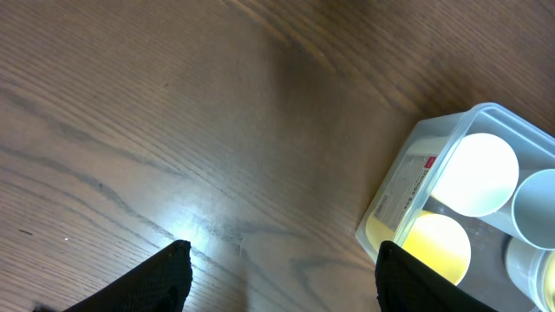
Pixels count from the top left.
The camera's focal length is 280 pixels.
depth from camera for the spot at (x=33, y=192)
In metres, please. Answer: 0.291 meters
How far off is the spot at (x=143, y=106) from whoever took this picture, in metres? Answer: 0.296 meters
What is the distance between the spot at (x=143, y=106) and the spot at (x=33, y=192), measured point to point, in metres? Answer: 0.146 meters
is the spot at (x=352, y=67) closer than 0.14 meters to the camera Answer: no
How far back from the lens is the spot at (x=244, y=86), in metres? Answer: 0.306 meters
How much distance separates the camera from the spot at (x=254, y=174), in metres? Answer: 0.315 meters
